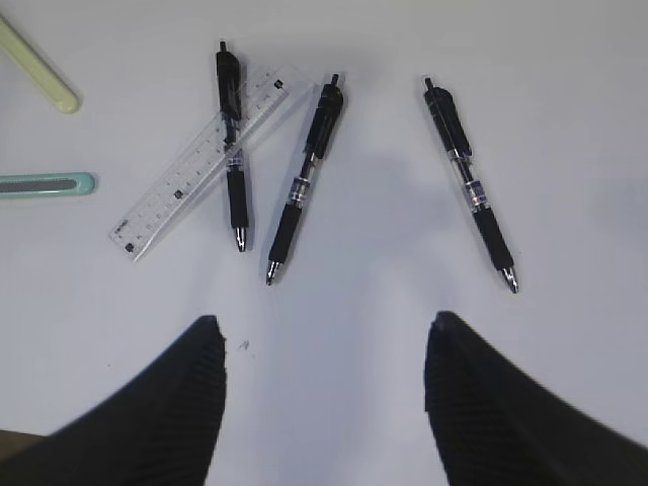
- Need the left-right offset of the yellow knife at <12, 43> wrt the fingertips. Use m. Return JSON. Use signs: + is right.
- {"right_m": -0.218}
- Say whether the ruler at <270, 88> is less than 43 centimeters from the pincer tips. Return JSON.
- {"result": true}
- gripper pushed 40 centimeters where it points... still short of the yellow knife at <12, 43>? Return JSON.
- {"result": false}
